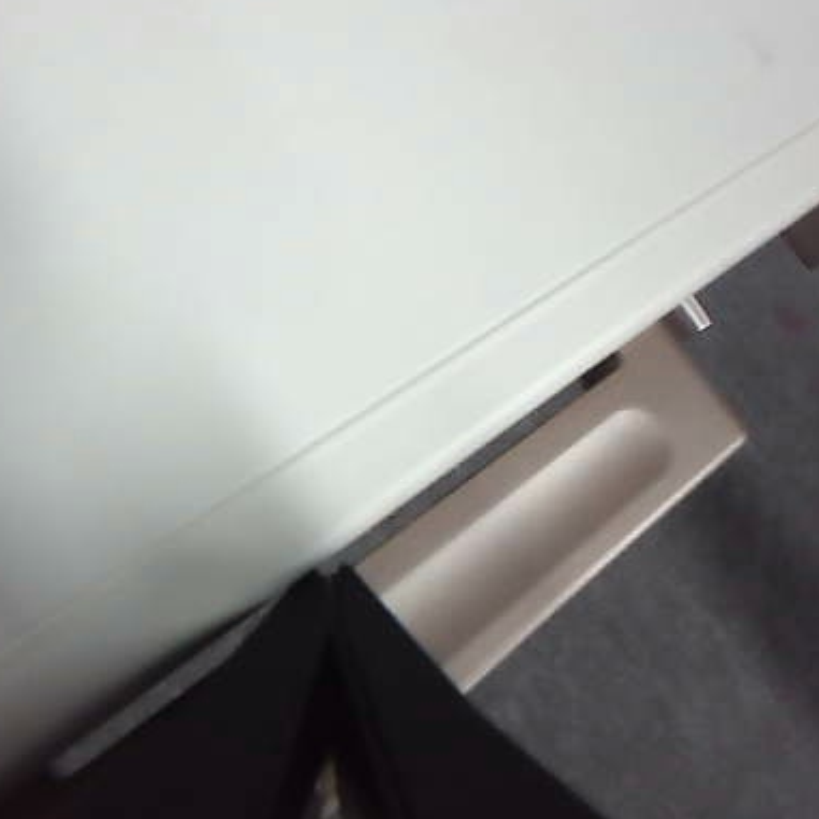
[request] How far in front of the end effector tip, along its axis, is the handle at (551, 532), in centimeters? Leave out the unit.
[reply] 2.2
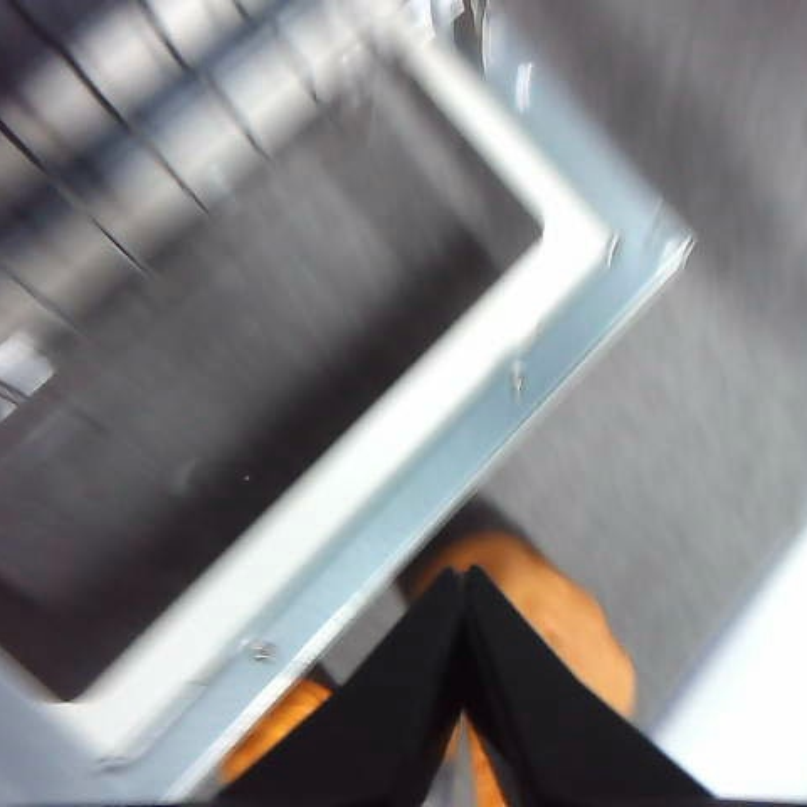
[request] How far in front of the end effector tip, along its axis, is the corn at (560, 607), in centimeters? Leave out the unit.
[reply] 13.1
